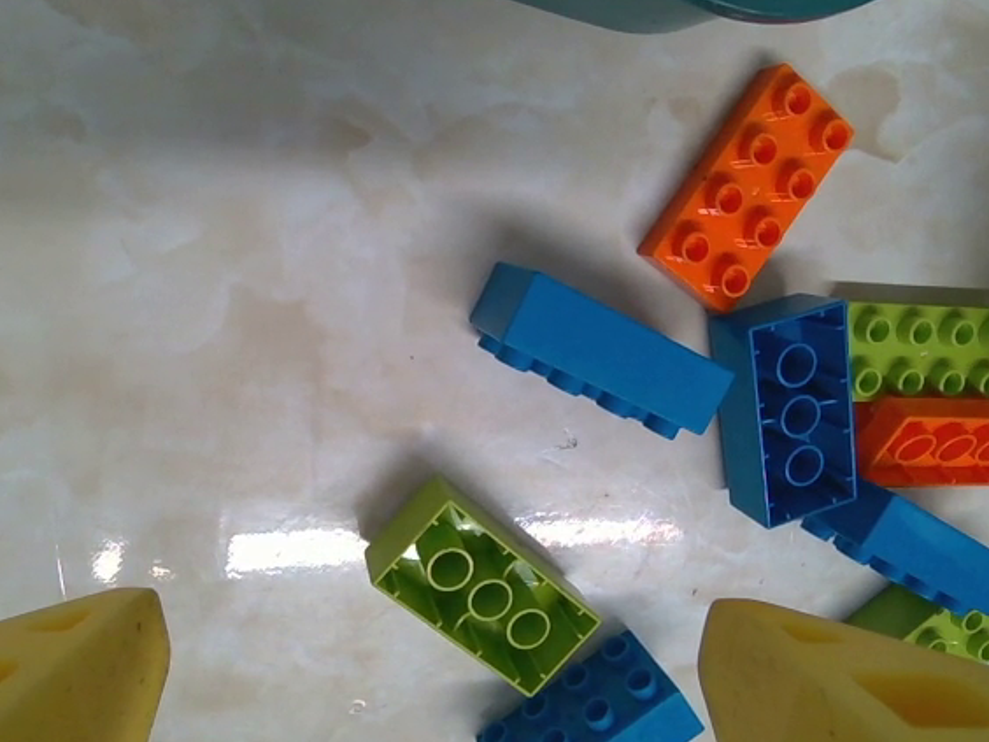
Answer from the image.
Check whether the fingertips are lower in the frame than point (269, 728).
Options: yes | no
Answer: no
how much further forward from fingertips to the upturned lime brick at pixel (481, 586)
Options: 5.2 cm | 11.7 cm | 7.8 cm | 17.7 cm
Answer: 7.8 cm
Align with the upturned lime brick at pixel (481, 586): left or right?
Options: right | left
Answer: right
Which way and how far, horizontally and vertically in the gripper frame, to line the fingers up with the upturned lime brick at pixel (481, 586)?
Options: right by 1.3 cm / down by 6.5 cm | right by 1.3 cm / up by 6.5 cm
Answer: right by 1.3 cm / down by 6.5 cm
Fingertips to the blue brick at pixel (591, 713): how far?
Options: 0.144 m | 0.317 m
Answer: 0.144 m
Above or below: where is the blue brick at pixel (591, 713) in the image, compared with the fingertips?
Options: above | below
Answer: below
